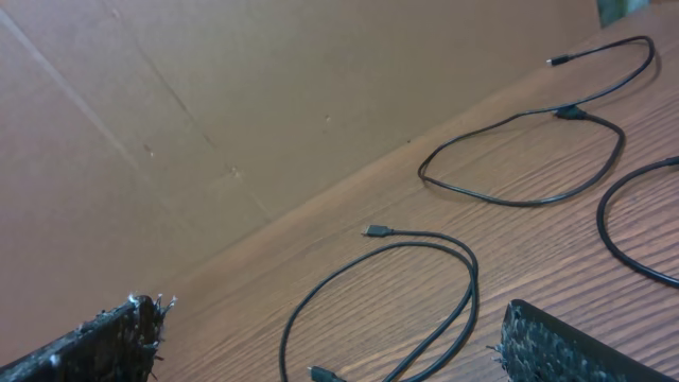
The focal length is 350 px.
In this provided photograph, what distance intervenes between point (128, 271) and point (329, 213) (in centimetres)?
43.8

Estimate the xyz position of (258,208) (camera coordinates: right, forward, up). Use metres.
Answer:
(-0.147, 0.648, -0.036)

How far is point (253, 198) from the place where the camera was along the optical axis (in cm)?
64.0

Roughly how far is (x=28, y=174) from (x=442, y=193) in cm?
68.8

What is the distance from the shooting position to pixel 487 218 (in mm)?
356

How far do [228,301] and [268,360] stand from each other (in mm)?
166

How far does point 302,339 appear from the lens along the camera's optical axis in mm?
359

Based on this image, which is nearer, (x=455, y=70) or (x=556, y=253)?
(x=556, y=253)

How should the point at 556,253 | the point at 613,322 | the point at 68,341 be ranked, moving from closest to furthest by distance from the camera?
the point at 68,341 → the point at 613,322 → the point at 556,253

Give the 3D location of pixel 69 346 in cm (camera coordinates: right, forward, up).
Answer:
(-5.1, 6.5, -3.0)

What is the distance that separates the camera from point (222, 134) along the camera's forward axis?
23.26 inches

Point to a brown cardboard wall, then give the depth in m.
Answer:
(265, 96), 0.571 m

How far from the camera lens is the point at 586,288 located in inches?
9.68

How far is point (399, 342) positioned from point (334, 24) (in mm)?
461

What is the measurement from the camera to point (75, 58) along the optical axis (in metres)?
0.528

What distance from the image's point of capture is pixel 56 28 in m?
0.510

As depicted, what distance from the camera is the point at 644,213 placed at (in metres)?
0.267
